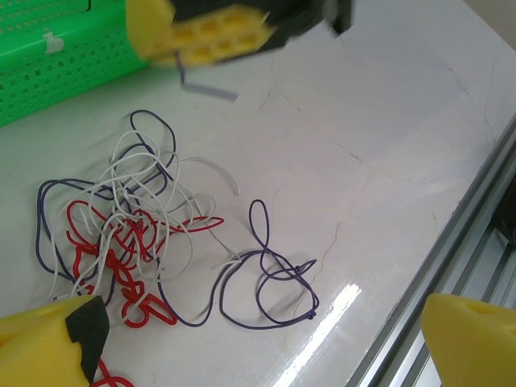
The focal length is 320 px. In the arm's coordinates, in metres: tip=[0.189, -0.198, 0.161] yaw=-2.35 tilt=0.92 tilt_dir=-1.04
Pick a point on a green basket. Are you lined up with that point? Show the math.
Green basket: at (45, 68)
Where the gripper would land, going straight down: (196, 326)
Gap right in the picture: about -0.112 m
Gap up in the picture: about 0.144 m
Picture right, in the arm's axes = (cos(yaw), sin(yaw)) = (cos(-2.35), sin(-2.35)) = (-0.703, -0.711)
Picture up, in the arm's axes = (-sin(yaw), cos(yaw)) = (0.711, -0.703)
Move = gap right * picture right + gap up * picture up = -0.112 * (-0.703, -0.711) + 0.144 * (0.711, -0.703) = (0.181, -0.022) m
Goal = tip + move = (0.189, -0.198) + (0.181, -0.022) = (0.370, -0.220) m
Length of the move = sqrt(0.181^2 + (-0.022)^2) = 0.182 m
Lined up (within 0.02 m)? 0.182 >= 0.02, so no
